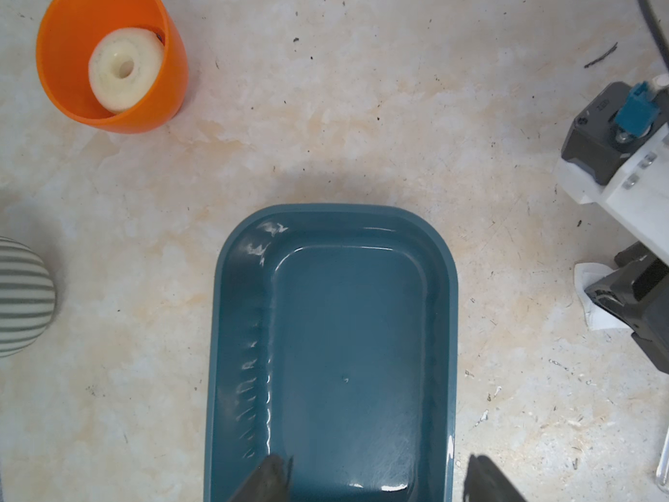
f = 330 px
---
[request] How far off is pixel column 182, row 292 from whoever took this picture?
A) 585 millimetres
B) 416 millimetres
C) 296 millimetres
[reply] C
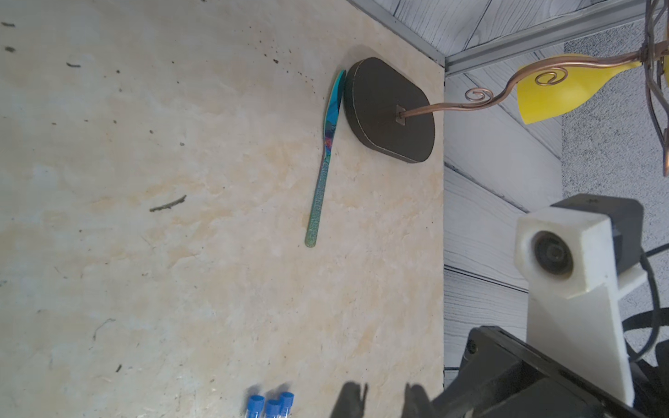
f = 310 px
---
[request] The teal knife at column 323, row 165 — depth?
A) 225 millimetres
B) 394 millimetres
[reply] B
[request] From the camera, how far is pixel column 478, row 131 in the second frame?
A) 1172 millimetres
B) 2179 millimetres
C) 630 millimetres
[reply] C
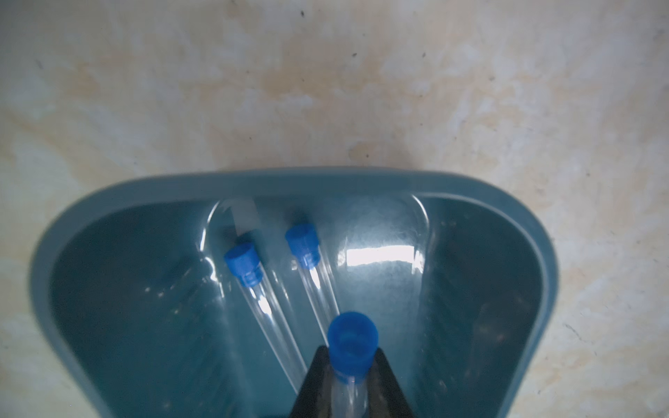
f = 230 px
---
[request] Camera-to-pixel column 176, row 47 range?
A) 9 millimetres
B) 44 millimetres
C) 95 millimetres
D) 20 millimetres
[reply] C
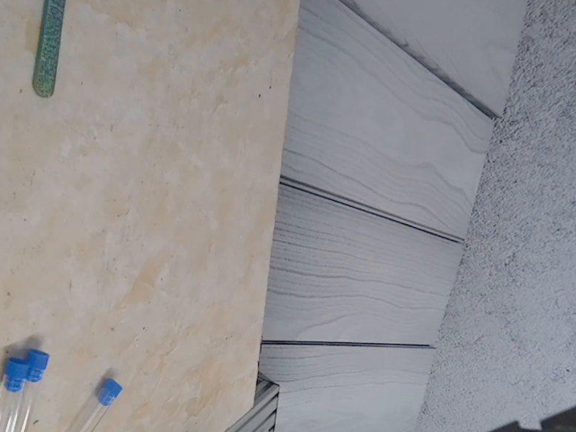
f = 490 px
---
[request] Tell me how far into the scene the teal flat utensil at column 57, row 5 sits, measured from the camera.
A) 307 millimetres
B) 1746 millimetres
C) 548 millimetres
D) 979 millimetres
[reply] A
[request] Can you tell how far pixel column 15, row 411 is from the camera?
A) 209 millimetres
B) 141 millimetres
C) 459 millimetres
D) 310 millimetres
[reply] D
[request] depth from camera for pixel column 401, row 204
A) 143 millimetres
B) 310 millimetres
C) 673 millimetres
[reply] C
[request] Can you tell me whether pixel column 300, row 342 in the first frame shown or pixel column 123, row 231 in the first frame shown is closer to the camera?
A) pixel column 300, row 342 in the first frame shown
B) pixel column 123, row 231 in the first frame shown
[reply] A
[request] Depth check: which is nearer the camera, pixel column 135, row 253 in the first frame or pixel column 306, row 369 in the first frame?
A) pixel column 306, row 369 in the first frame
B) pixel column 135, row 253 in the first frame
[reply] A
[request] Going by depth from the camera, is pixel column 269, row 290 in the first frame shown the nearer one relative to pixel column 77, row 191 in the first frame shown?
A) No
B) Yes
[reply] B
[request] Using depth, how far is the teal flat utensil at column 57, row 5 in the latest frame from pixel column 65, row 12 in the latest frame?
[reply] 9 millimetres
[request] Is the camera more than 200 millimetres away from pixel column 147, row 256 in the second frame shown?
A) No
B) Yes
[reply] B
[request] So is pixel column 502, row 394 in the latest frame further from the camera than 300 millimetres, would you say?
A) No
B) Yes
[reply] B
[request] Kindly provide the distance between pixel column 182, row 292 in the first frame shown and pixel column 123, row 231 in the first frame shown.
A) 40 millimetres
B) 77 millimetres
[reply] B
